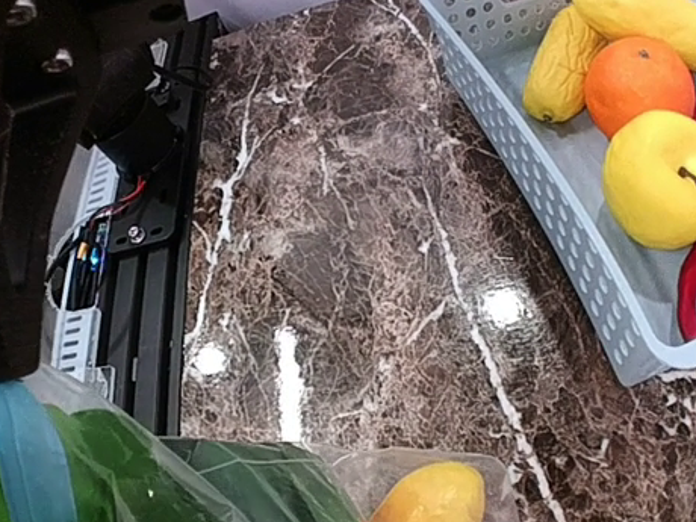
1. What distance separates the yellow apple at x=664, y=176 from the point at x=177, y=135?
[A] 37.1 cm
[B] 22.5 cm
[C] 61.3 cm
A
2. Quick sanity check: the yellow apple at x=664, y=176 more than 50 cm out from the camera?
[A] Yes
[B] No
B
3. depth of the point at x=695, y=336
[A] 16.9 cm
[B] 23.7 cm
B
